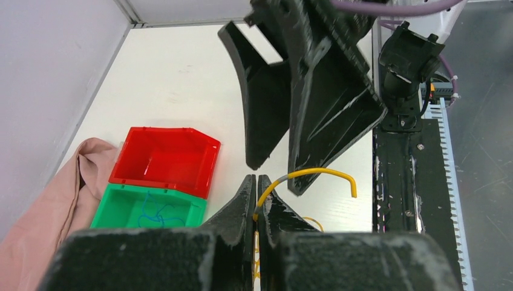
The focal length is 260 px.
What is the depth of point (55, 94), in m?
0.631
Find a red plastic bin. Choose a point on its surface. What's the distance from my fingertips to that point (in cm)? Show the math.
Where the fingertips would meet: at (257, 179), depth ≈ 14.9 cm
Red plastic bin: at (168, 156), depth ≈ 57.2 cm
Ahead = object depth − fingertip depth = 57.2 − 14.9 = 42.3 cm
Right of the fingertips ≈ -20.0 cm
Down from the fingertips ≈ 0.3 cm
Straight-line distance = √(ahead² + right² + down²) = √(42.3² + (-20.0)² + 0.3²) = 46.8 cm
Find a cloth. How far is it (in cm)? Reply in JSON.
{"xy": [61, 211], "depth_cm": 48.9}
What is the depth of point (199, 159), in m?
0.553
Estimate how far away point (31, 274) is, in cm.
43.5
